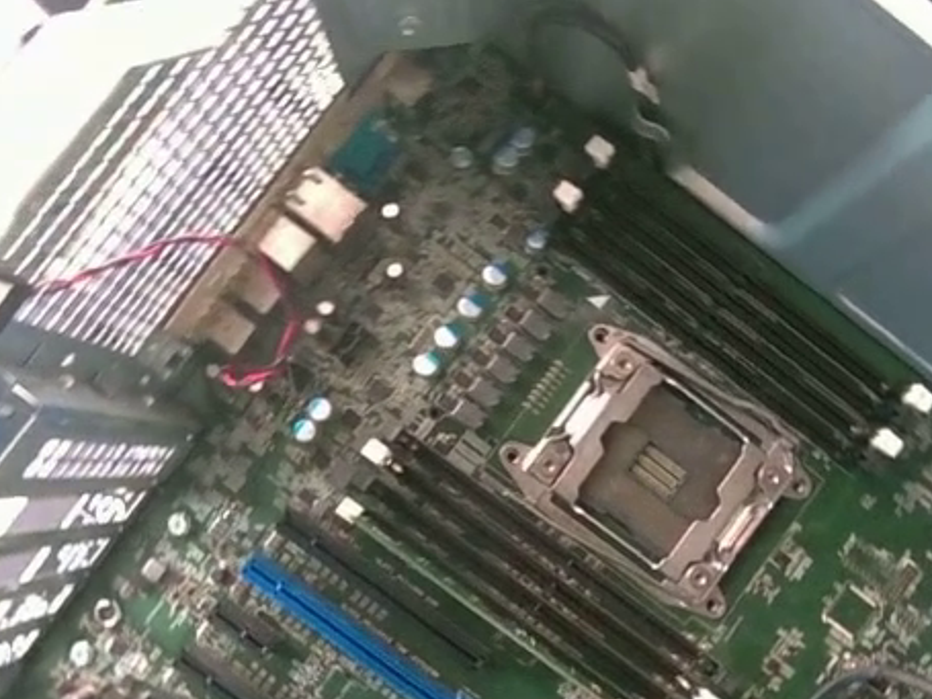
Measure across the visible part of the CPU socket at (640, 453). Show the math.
Actual size ~ 8.5 cm
Opposite edges: (569, 402), (753, 533)
Size in pixels = sqrt((753 - 569)**2 + (533 - 402)**2) = 226 px
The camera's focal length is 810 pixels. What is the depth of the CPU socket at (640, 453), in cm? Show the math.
Distance = focal length * actual size / size in pixels = 810 * 8.5 / 226 = 30.5 cm
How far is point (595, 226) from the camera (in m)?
0.305
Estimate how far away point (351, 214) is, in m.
0.273
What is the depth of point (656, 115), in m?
0.281
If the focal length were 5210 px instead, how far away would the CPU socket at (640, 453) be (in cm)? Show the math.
Distance = focal length * actual size / size in pixels = 5210 * 8.5 / 226 = 196.0 cm
